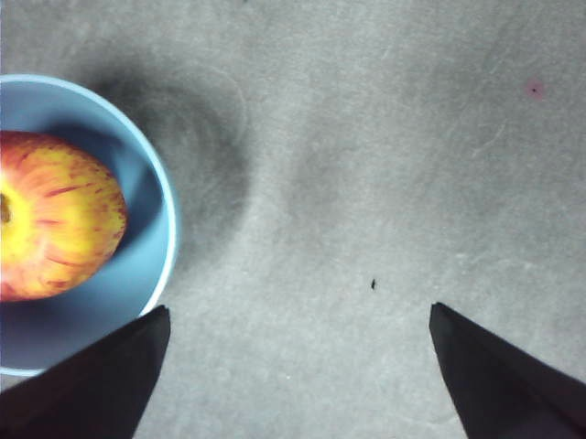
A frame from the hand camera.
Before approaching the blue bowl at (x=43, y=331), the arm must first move 0.117 meters left and 0.044 meters down.
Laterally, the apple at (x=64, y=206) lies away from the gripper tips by 0.091 meters left.
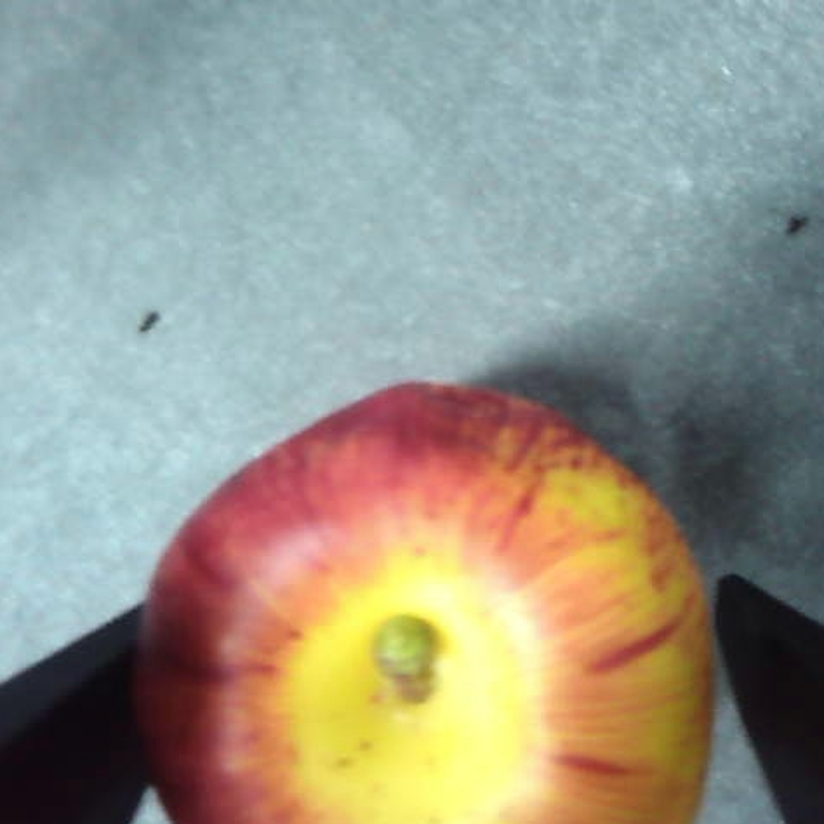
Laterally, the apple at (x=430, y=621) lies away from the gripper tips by 0.004 meters left.
